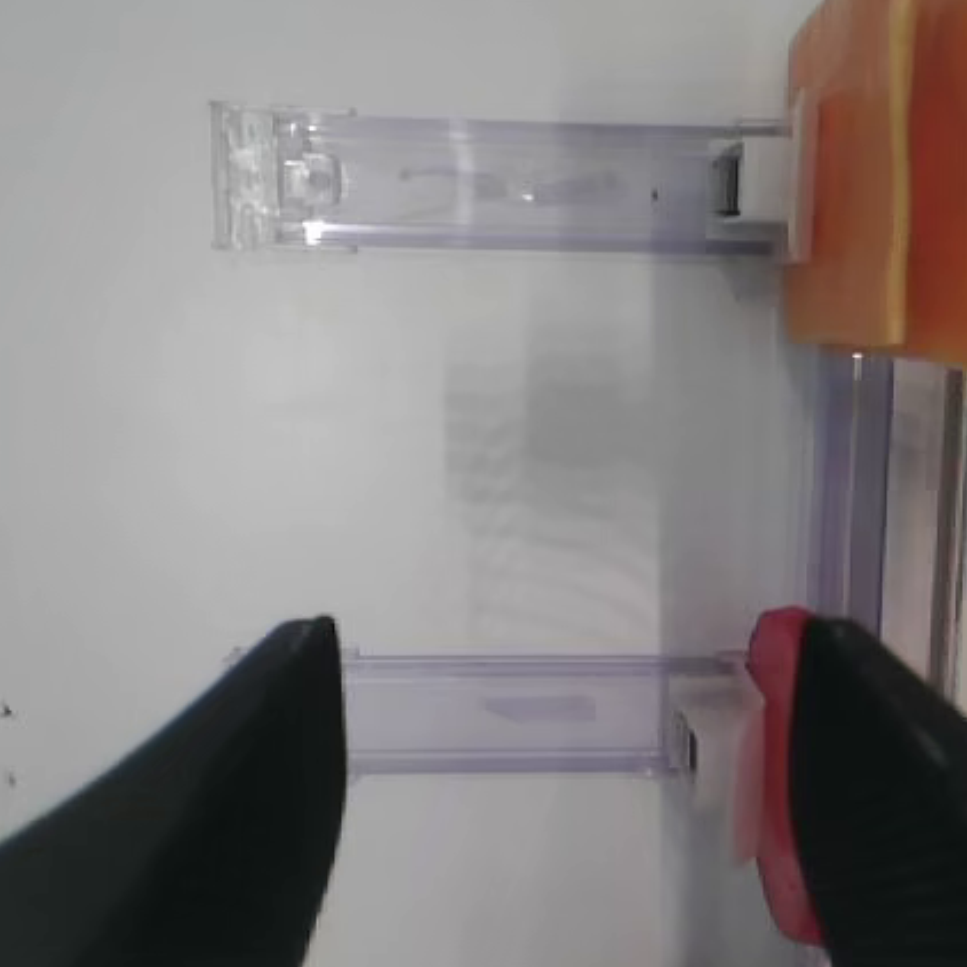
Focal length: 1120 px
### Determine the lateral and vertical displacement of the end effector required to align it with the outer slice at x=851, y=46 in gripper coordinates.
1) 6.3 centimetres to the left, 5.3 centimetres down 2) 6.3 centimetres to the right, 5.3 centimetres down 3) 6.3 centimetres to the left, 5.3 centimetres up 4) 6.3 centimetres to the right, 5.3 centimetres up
4)

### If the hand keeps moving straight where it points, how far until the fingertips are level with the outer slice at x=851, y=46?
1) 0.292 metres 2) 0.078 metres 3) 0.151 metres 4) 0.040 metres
3)

